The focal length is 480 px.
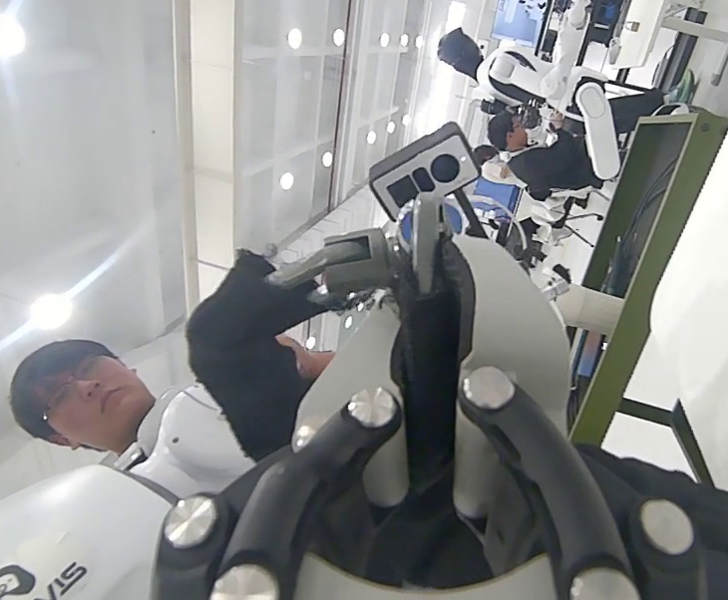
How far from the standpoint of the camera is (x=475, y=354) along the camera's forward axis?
9.8 cm

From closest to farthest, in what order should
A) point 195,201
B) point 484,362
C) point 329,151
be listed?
point 484,362 → point 195,201 → point 329,151

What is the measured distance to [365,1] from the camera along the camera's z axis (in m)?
5.56

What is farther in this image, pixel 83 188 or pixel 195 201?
pixel 195 201

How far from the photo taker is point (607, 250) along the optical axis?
93.8cm

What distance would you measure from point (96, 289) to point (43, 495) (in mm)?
4249

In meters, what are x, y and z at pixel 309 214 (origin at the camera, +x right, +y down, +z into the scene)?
(-0.654, -1.057, 6.097)

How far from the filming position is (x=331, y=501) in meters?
0.08

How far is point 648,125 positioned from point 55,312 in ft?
14.02

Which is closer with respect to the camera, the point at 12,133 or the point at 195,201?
the point at 12,133

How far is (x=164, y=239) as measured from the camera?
4614 mm

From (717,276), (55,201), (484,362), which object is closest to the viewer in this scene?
(484,362)

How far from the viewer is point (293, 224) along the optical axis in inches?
231.93

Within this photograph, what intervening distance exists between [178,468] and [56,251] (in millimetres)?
3931

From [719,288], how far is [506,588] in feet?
1.54

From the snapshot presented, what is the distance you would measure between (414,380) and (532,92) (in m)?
2.31

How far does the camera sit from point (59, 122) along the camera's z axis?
137.33 inches

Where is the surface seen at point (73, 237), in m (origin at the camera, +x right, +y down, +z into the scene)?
(-2.187, -0.471, 3.867)

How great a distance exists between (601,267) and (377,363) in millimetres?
991

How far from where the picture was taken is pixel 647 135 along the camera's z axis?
85.6cm

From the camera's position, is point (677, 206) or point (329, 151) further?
point (329, 151)

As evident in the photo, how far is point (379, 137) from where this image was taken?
6.04 meters

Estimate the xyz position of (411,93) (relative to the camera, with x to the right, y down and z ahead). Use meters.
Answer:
(0.589, -2.549, 5.793)
